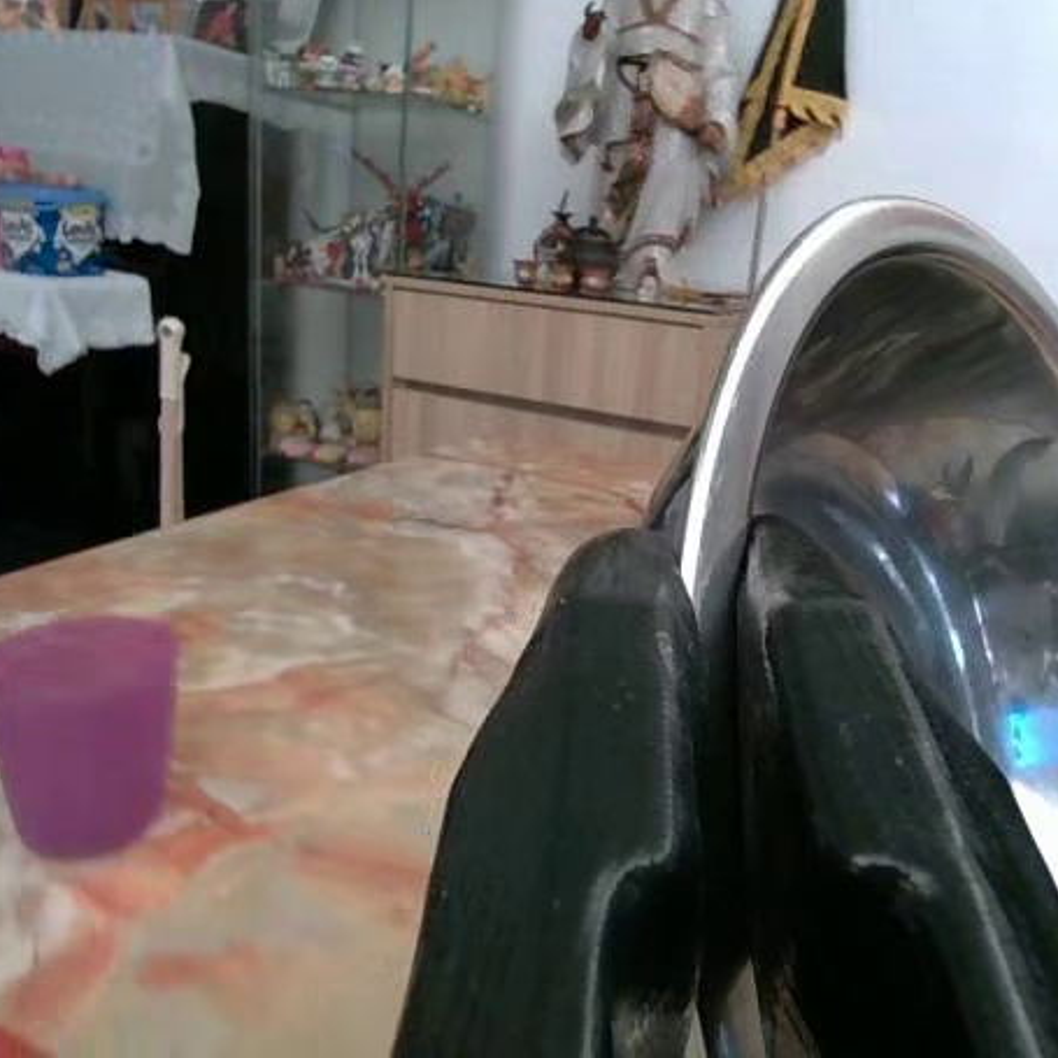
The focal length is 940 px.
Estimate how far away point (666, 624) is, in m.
0.07
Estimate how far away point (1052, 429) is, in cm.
19.8
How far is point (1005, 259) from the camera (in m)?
0.17
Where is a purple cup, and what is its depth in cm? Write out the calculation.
Position in the image: (84, 735)
Endpoints: (76, 617), (76, 859)
Size in the image = 859 - 617 = 242 px
True size ≈ 9.7 cm
Distance = focal length · true size / size in the image = 940 · 9.7 / 242 = 37.7 cm
